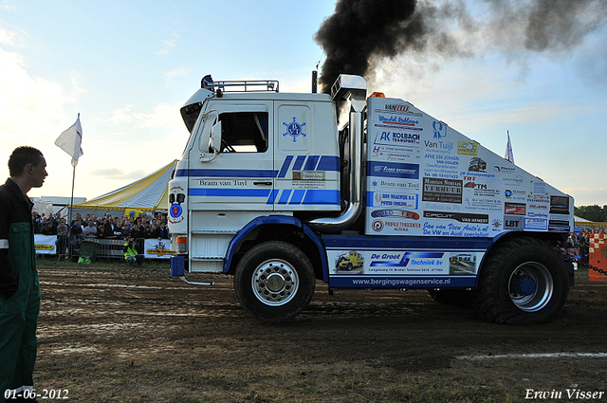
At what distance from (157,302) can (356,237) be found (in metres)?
4.05

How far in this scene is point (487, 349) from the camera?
4.91 m

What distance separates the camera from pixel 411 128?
6.12 meters

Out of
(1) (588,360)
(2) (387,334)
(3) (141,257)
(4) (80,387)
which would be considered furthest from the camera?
(3) (141,257)

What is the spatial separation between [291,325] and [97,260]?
1155 centimetres

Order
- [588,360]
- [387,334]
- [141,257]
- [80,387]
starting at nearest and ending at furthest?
[80,387], [588,360], [387,334], [141,257]

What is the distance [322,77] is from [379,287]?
4813mm

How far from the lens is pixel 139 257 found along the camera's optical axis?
13688 mm

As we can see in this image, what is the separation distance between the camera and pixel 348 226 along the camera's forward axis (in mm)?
6020

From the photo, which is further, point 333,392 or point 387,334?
point 387,334

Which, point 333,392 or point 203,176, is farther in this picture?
point 203,176

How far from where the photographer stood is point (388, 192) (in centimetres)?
606

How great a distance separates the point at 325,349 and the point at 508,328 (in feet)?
10.4

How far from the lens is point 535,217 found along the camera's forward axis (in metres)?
6.47

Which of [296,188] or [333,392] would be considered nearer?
[333,392]

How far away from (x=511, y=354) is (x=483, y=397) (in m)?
1.63

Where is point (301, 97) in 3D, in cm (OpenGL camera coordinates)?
(-4, 164, -613)

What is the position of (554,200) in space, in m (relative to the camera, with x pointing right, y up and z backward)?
(4.22, 0.02, -6.55)

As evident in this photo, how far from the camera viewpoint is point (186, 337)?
16.9ft

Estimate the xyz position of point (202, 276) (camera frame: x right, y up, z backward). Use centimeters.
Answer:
(-288, -213, -1109)

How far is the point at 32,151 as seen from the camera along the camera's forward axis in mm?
3033

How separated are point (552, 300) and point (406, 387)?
410 cm

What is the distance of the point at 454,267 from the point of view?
6.20m
